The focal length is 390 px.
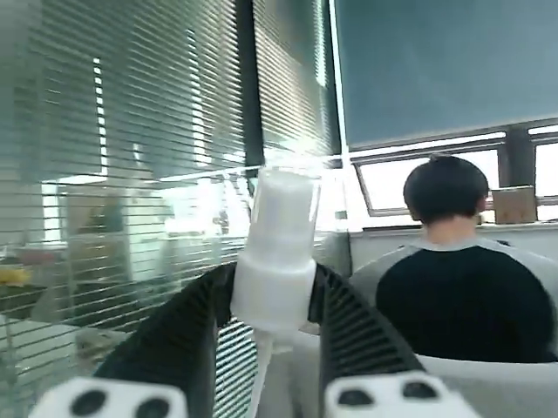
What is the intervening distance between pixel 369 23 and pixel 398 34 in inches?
6.37

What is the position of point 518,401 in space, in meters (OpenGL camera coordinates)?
(0.267, -0.222, -0.454)

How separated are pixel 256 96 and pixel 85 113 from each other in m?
0.582

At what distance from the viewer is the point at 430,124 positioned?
181.6cm

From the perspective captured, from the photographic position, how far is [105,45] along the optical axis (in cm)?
78.0

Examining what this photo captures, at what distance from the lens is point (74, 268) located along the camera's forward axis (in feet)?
2.321

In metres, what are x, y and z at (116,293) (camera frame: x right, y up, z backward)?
(-0.334, -0.164, -0.771)

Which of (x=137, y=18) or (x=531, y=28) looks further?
(x=531, y=28)

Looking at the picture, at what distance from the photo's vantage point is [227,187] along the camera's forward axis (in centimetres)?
106.3

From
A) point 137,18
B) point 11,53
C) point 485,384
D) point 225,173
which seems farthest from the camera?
point 225,173

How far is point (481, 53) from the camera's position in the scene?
1710 millimetres

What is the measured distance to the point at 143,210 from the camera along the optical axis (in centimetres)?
83.3

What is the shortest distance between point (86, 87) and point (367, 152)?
1.439 metres

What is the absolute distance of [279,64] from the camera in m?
1.377

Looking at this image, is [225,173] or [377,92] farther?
[377,92]

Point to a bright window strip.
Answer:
[384, 183]

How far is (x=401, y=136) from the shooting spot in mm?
1875

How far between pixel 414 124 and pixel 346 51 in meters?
0.505
